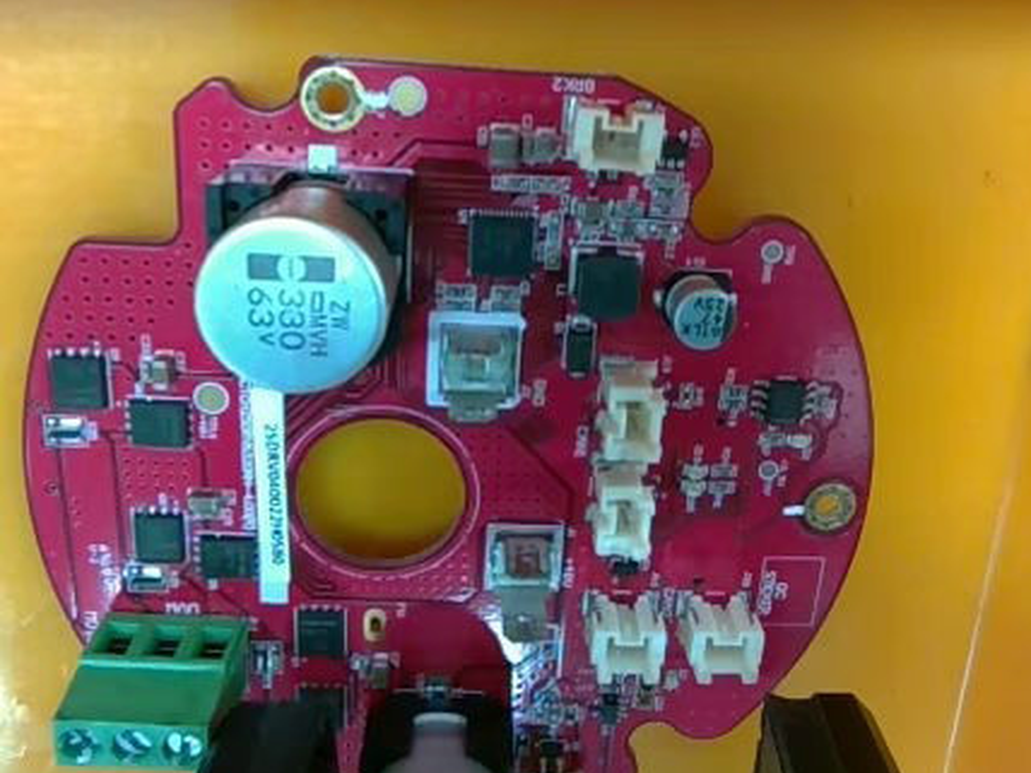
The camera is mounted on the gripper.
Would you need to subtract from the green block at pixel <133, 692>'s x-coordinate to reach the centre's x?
no
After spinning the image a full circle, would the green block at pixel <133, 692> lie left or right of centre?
left
